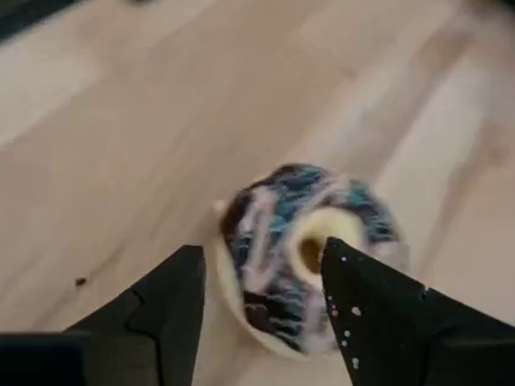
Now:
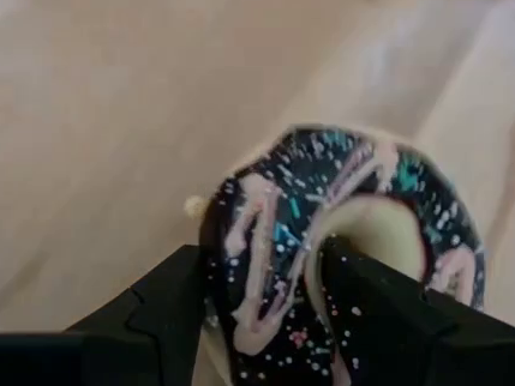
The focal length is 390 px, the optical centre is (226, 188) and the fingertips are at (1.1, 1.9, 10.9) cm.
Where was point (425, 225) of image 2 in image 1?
[367, 225]
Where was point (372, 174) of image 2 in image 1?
[333, 193]
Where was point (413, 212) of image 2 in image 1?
[360, 217]
